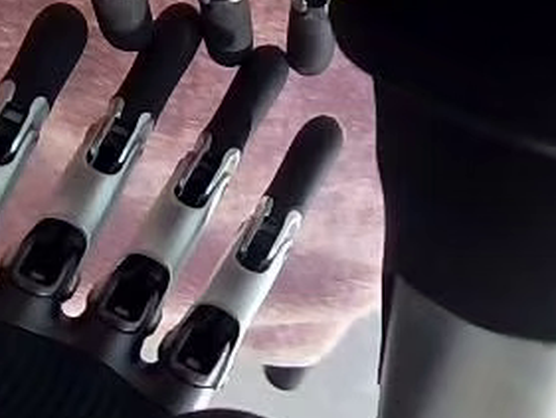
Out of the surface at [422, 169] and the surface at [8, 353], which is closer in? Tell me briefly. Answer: The surface at [422, 169], it seems.
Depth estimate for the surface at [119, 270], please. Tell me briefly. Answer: That's 6.2 inches.
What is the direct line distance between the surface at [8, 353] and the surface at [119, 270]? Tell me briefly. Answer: I'd say 1.3 inches.
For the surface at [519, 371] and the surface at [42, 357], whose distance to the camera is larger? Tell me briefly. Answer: The farther one is the surface at [42, 357].
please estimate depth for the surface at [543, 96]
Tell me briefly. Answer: Around 1.9 inches.
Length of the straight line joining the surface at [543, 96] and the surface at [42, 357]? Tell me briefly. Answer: Looks like 4.6 inches.
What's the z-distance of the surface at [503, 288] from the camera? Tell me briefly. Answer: Estimated at 2.5 inches.
